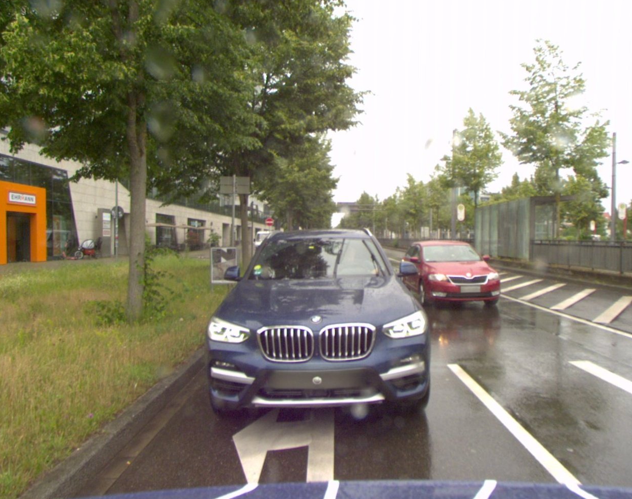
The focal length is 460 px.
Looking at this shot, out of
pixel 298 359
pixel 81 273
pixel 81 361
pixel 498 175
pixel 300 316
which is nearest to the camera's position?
pixel 298 359

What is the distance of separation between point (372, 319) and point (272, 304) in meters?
1.00

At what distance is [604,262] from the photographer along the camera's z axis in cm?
1343

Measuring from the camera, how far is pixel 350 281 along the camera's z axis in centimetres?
557

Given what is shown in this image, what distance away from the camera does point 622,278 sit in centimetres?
1254

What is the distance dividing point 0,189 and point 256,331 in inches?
955

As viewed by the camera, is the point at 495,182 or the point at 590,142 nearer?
the point at 590,142

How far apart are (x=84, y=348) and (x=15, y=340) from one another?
158 cm

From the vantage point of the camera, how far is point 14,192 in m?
23.6

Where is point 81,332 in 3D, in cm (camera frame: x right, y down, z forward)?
(-338, 121, 687)

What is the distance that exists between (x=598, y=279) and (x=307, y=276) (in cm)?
1079

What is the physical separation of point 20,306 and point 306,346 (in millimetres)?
8159

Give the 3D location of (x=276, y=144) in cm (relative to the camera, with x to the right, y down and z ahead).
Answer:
(-136, -374, 1672)

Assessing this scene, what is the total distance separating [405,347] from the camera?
354 cm

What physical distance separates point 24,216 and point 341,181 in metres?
21.2

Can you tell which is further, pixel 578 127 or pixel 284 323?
pixel 578 127

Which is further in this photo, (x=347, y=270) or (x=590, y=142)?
(x=590, y=142)

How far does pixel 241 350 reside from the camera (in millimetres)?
3361

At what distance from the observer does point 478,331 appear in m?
7.97

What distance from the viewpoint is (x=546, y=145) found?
53.6 ft

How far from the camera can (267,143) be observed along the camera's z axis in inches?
691

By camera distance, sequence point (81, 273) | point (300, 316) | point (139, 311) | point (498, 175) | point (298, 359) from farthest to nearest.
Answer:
point (498, 175), point (81, 273), point (139, 311), point (300, 316), point (298, 359)

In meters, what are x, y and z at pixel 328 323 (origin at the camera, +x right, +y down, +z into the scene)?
(0.10, 0.57, 3.60)
